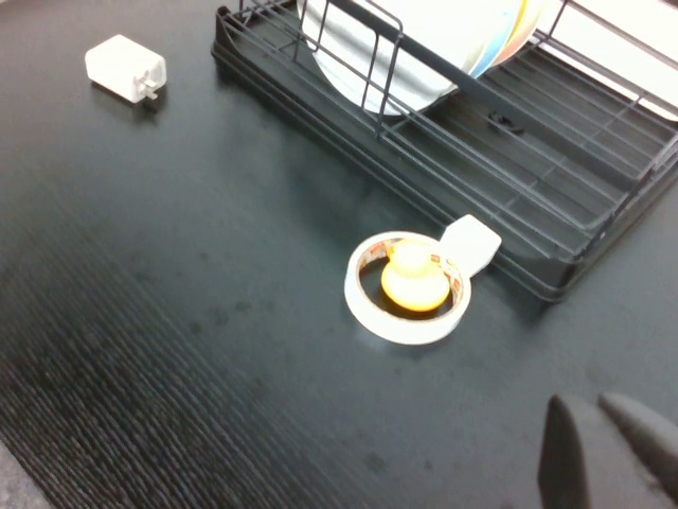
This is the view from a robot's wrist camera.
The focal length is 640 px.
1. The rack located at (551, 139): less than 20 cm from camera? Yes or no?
No
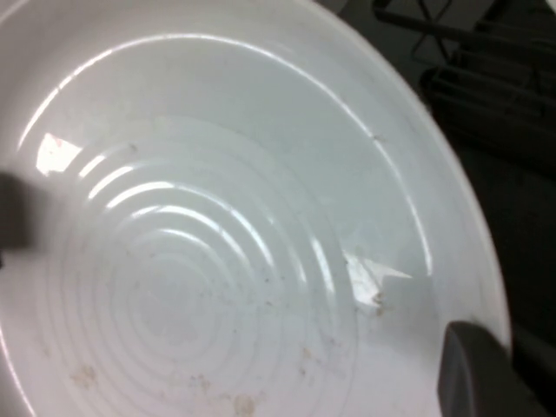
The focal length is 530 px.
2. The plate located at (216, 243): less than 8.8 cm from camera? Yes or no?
No
